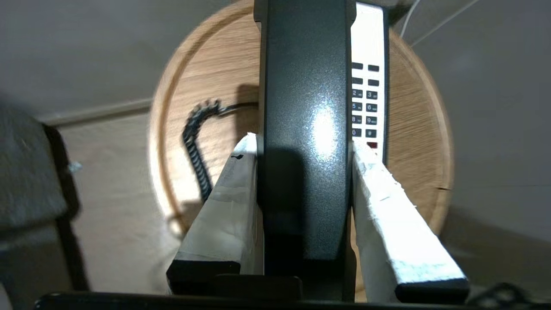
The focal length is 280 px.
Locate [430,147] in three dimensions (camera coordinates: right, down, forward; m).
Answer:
(0.227, -0.016, 0.404)

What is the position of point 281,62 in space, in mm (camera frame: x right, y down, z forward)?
(3, -42, 120)

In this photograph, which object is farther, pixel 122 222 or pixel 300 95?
pixel 122 222

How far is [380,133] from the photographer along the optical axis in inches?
13.29

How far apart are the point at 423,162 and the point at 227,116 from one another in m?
0.284

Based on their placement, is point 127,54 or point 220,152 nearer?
point 220,152

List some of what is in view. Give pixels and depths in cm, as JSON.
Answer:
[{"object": "phone handset", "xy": [303, 129], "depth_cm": 11.9}]

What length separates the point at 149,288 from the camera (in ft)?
2.701

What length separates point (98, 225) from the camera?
80.8 cm

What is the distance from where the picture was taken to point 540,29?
0.630m

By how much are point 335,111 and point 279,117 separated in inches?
0.96

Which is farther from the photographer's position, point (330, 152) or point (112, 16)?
point (112, 16)

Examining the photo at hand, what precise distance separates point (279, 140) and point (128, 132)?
88.2 centimetres

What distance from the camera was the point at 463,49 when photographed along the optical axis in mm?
804

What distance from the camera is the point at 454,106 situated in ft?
2.833

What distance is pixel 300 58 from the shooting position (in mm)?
120

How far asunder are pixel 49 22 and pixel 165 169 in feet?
1.079

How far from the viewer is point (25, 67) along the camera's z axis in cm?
49.8
